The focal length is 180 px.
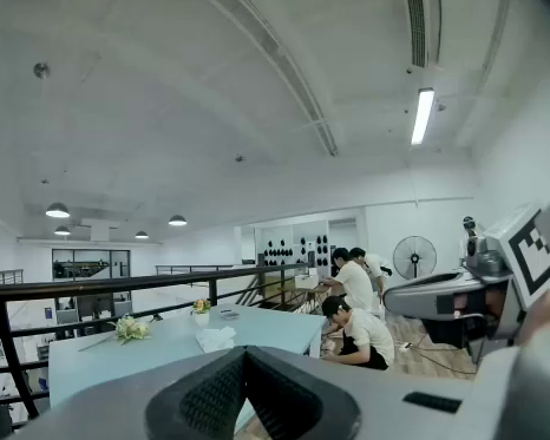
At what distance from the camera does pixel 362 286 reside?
2.20m

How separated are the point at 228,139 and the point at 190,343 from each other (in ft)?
12.06

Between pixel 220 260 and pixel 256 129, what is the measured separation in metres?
3.64

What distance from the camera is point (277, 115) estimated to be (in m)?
3.02

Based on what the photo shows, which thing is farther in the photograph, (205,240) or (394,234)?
(205,240)

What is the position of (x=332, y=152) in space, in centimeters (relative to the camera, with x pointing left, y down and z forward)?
(-127.4, -149.8, 396.5)

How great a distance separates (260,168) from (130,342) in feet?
14.90

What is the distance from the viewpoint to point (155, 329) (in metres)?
0.63

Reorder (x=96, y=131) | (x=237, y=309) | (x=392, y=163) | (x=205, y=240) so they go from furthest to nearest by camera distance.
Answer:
(x=205, y=240) → (x=392, y=163) → (x=96, y=131) → (x=237, y=309)

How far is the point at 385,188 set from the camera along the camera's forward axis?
139.43 inches

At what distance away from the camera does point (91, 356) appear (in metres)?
0.29

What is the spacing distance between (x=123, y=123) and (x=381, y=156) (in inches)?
193.31

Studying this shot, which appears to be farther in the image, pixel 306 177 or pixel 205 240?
pixel 205 240

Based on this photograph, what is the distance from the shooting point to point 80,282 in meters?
0.52

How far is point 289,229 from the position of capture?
19.989ft

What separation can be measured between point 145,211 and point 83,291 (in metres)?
5.75

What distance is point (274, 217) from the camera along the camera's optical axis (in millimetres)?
4463

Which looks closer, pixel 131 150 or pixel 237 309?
pixel 237 309

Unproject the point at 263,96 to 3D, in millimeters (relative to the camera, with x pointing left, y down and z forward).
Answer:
(110, -1930, 2596)

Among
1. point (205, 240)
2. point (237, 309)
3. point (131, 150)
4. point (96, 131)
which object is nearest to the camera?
point (237, 309)

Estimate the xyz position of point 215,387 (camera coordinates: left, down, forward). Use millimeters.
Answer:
(24, 73, 53)

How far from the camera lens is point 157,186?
13.915 feet

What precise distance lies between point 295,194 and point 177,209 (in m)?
3.87
